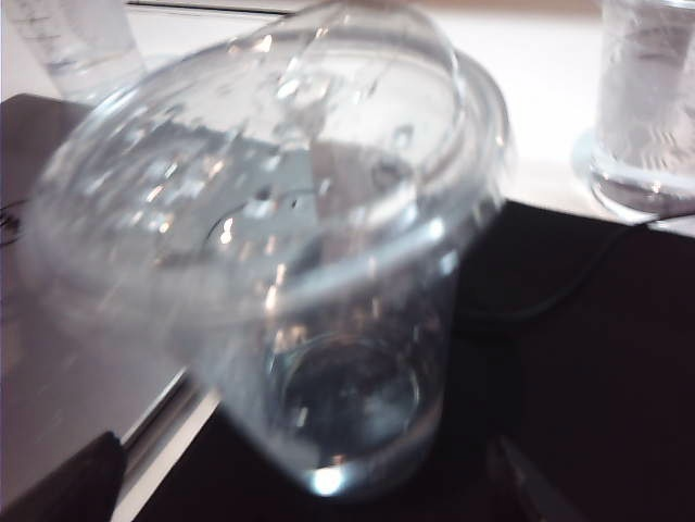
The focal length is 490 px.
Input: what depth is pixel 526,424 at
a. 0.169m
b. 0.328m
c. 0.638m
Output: a
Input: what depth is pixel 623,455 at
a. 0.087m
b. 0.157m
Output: b
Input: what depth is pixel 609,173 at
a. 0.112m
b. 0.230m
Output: b
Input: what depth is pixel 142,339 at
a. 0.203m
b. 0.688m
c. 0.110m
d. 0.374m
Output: a
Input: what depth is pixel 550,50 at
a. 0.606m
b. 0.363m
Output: b
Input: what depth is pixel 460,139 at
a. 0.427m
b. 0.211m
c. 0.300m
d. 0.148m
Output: c
